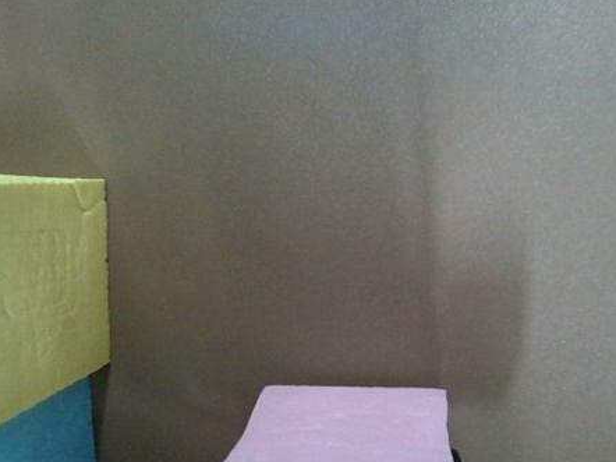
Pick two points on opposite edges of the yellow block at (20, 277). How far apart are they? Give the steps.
Real span ≈ 6.4 cm
Endpoints: (20, 176), (20, 412)
Span in pixels = 412 - 176 = 236 px
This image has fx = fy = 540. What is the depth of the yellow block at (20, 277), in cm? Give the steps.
Depth = focal length × real span / span in pixels = 540 × 6.4 / 236 = 14.6 cm
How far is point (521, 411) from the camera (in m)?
0.180
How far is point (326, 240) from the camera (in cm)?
17.5
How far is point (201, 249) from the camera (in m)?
0.179
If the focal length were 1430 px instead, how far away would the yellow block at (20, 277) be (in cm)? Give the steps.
Depth = focal length × real span / span in pixels = 1430 × 6.4 / 236 = 38.8 cm
